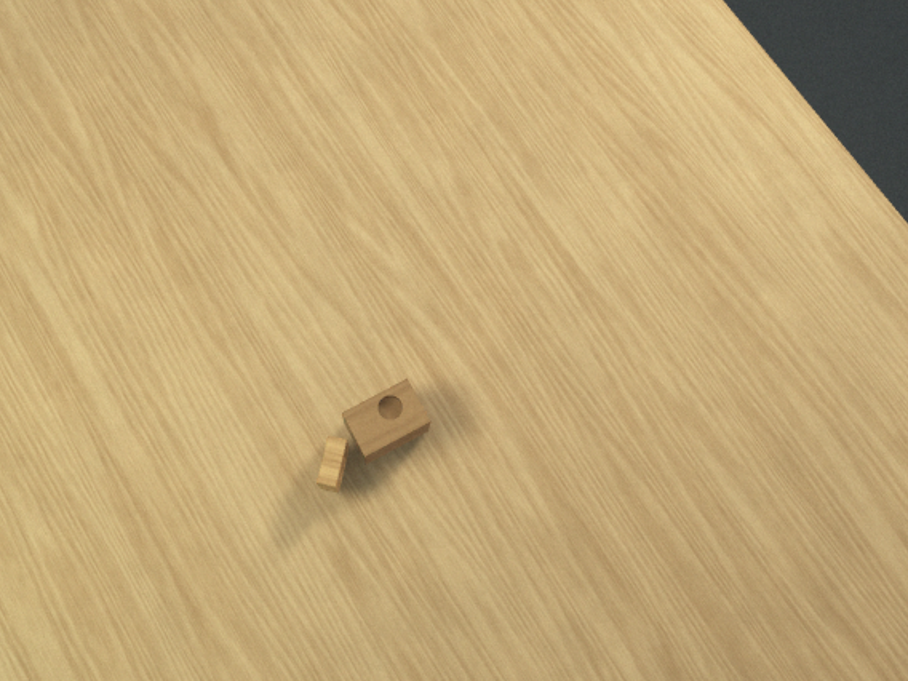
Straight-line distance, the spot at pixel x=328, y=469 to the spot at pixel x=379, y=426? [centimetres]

5.8 centimetres

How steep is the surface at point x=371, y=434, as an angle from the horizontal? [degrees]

0°

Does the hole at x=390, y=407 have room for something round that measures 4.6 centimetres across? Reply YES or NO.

NO

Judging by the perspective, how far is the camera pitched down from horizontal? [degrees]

76°

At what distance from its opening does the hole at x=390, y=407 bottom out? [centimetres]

1.0 centimetres

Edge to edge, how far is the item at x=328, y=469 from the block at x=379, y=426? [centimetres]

0.6 centimetres

